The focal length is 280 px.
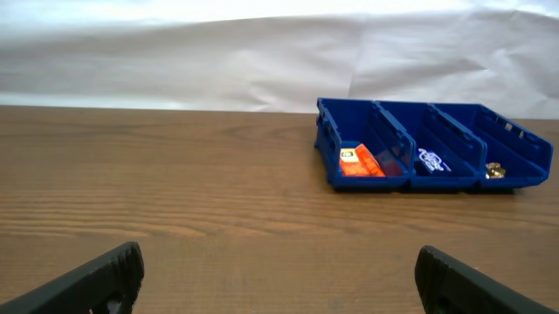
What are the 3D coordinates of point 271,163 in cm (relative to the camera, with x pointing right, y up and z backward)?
(-0.3, -0.9, -45.7)

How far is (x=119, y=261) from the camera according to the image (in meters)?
0.087

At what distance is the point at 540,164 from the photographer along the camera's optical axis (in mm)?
386

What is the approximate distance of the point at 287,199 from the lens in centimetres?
38.5

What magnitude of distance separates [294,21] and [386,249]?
1.412 ft

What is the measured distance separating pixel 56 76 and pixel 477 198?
0.783 metres

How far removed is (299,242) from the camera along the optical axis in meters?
0.322

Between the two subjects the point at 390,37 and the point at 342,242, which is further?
the point at 390,37

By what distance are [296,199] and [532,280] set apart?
0.866 ft

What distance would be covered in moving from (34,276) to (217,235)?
6.94 inches

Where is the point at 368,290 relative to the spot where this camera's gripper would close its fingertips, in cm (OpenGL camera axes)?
(9.2, -9.4, -17.8)

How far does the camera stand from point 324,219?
355mm

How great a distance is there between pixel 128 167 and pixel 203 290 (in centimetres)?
24.7

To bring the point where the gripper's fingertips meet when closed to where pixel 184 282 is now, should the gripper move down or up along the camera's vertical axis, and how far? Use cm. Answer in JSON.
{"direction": "down", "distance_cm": 8.5}

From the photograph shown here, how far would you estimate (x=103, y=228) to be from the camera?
32.4 cm

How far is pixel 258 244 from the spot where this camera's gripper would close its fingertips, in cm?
22.9

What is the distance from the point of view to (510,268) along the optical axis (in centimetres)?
30.1

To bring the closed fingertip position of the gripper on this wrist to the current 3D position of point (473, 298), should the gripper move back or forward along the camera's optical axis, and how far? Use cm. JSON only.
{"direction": "back", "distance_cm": 3.0}

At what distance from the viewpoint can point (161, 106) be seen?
615mm

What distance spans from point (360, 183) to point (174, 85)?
42.7 centimetres

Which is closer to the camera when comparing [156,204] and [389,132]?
[156,204]

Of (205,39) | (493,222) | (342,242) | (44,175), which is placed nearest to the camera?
(342,242)

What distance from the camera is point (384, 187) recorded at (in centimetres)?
40.4

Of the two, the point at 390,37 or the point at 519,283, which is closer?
the point at 519,283

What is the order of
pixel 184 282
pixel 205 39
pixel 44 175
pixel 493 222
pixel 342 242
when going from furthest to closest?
pixel 205 39, pixel 44 175, pixel 493 222, pixel 342 242, pixel 184 282

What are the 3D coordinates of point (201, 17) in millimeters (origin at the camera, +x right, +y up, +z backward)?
(-134, 260, -523)

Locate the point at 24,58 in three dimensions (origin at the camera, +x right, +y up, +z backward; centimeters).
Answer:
(-48.7, 19.5, -54.8)
